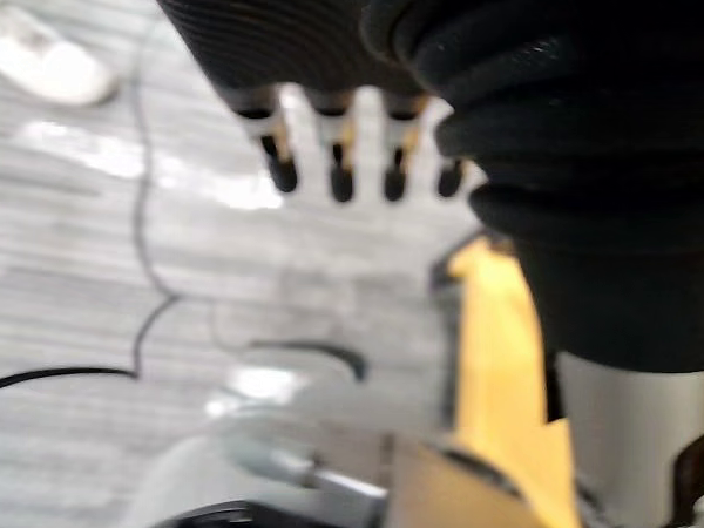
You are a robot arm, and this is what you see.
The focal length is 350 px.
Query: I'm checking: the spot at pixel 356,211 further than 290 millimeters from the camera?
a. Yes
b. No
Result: a.
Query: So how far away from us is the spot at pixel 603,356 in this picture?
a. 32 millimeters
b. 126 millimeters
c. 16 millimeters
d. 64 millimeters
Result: d.
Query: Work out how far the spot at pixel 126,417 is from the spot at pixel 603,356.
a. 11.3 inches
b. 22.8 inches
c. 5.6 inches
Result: b.
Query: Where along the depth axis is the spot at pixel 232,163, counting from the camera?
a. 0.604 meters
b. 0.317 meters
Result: a.
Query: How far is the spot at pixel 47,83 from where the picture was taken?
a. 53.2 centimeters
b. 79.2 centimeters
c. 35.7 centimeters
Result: a.
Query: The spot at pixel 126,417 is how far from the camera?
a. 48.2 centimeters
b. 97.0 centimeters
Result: a.
